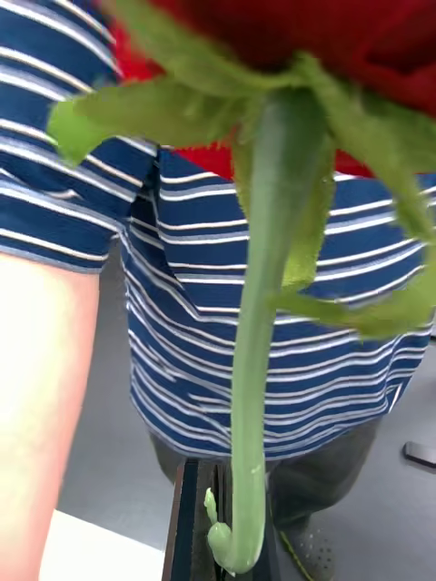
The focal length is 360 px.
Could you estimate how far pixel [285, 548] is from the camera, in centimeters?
106.0cm

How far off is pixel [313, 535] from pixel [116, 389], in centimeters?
91.7cm

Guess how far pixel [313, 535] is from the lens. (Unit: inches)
42.7in

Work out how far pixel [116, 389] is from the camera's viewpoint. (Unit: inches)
60.7in

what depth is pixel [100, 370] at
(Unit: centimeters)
163.1cm

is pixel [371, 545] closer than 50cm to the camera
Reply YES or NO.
NO

